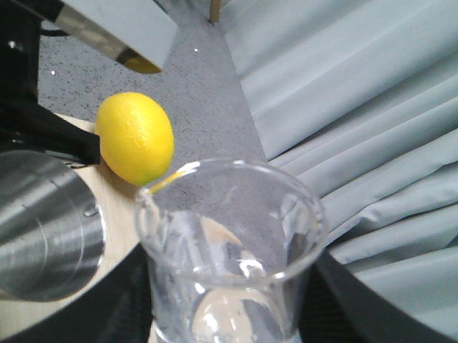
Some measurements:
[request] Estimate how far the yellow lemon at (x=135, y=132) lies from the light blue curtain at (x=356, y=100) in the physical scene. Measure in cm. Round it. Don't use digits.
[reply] forty-three centimetres
